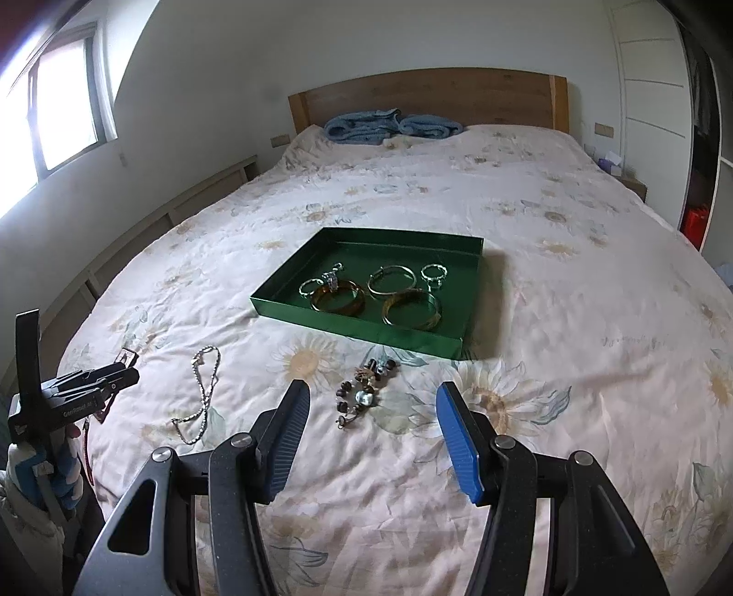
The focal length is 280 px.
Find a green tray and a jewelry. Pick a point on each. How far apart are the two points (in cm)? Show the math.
Green tray: pixel (362, 249), depth ≈ 50.0 cm
Jewelry: pixel (383, 272), depth ≈ 43.1 cm
Difference across the image ≈ 6.2 cm
Depth difference = 50.0 - 43.1 = 6.9 cm
Total distance = sqrt(difference across the image^2 + depth difference^2) = sqrt(6.2^2 + 6.9^2) = 9.3 cm
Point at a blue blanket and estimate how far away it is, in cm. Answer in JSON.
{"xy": [372, 127], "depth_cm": 129.2}
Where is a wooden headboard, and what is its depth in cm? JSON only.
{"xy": [469, 96], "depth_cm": 126.5}
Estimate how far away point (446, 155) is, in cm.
105.7
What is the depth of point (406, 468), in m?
0.21
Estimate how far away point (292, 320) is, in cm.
37.1
